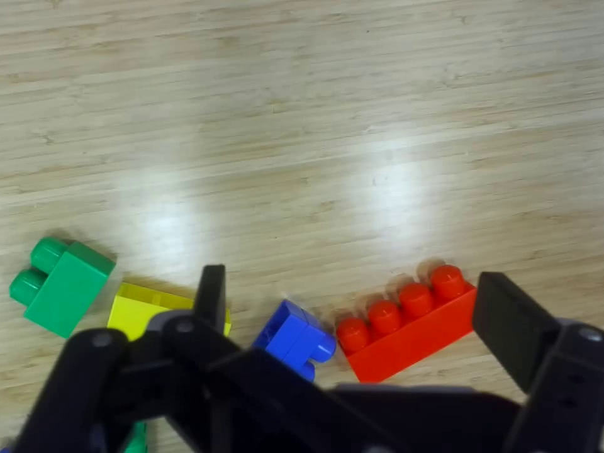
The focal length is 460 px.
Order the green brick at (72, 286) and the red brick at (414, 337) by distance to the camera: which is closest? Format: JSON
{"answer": "green brick"}

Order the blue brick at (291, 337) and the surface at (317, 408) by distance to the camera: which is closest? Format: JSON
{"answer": "surface at (317, 408)"}

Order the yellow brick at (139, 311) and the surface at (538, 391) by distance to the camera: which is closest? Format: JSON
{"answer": "surface at (538, 391)"}

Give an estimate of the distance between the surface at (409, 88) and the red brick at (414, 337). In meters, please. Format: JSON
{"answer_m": 0.213}

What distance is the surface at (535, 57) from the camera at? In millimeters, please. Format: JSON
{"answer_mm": 404}

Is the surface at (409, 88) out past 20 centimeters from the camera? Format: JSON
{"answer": true}

